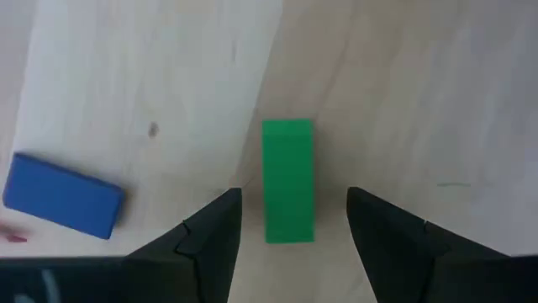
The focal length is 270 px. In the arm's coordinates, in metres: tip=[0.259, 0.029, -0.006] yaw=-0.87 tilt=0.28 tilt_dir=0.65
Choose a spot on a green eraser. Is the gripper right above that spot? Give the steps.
Green eraser: at (287, 180)
Spot straight below the gripper: (296, 201)
Offset right in the picture ≈ -0.004 m
Offset up in the picture ≈ 0.008 m
Picture right, in the arm's axes = (cos(yaw), sin(yaw)) = (cos(-0.87), sin(-0.87)) = (0.645, -0.764)
Picture up, in the arm's axes = (-sin(yaw), cos(yaw)) = (0.764, 0.645)
Move = offset right × picture right + offset up × picture up = -0.004 × (0.645, -0.764) + 0.008 × (0.764, 0.645) = (0.004, 0.008) m
Target = tip + move = (0.259, 0.029) + (0.004, 0.008) = (0.263, 0.037) m
Distance to move = √(0.004² + 0.008²) = 0.009 m
Lined up (within 0.02 m)? 0.009 < 0.02, so yes
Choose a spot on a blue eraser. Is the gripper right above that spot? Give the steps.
Blue eraser: at (63, 206)
Spot straight below the gripper: (296, 201)
Offset right in the picture ≈ -0.097 m
Offset up in the picture ≈ -0.003 m
Picture right, in the arm's axes = (cos(yaw), sin(yaw)) = (cos(-0.87), sin(-0.87)) = (0.645, -0.764)
Picture up, in the arm's axes = (-sin(yaw), cos(yaw)) = (0.764, 0.645)
Move = offset right × picture right + offset up × picture up = -0.097 × (0.645, -0.764) + (-0.003) × (0.764, 0.645) = (-0.065, 0.072) m
Target = tip + move = (0.259, 0.029) + (-0.065, 0.072) = (0.194, 0.101) m
Distance to move = √((-0.065)² + 0.072²) = 0.097 m
Lined up (within 0.02 m)? 0.097 ≥ 0.02, so no
